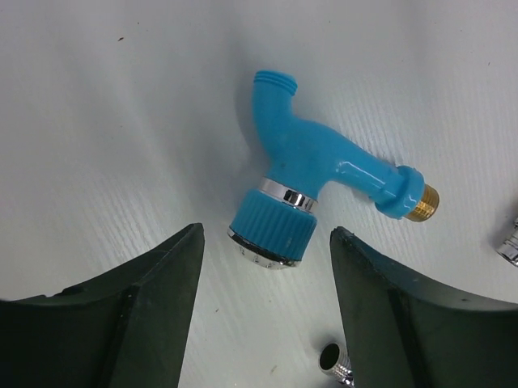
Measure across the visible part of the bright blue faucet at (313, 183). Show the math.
True size ≈ 7.0 cm
Edges: (255, 261), (347, 139)
Size in pixels = sqrt((347 - 255)^2 + (261 - 139)^2) = 153 px
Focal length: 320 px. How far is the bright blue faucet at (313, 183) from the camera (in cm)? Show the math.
Distance = focal length * true size / size in pixels = 320 * 7.0 / 153 = 14.6 cm
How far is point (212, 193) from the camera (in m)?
0.166
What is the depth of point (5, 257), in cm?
16.2
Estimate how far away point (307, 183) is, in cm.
14.4
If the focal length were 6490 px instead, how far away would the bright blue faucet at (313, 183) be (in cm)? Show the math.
Distance = focal length * true size / size in pixels = 6490 * 7.0 / 153 = 296.9 cm
